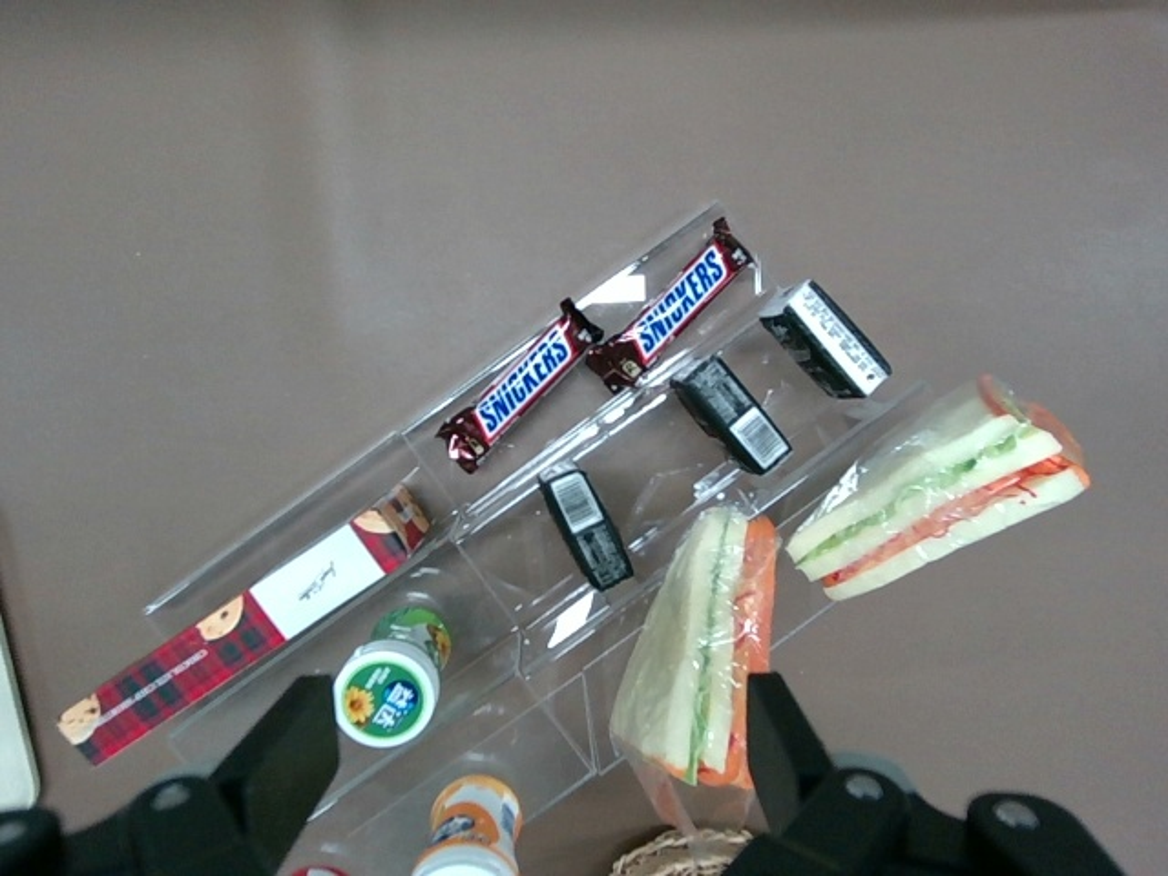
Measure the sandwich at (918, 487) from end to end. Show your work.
True size: about 14.6 cm
Opposite edges: (788, 547), (1058, 423)
Size in pixels = sqrt((1058 - 788)^2 + (547 - 423)^2) = 297 px
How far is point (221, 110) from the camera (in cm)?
51.2
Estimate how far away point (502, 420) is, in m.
0.49
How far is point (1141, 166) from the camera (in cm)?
54.7
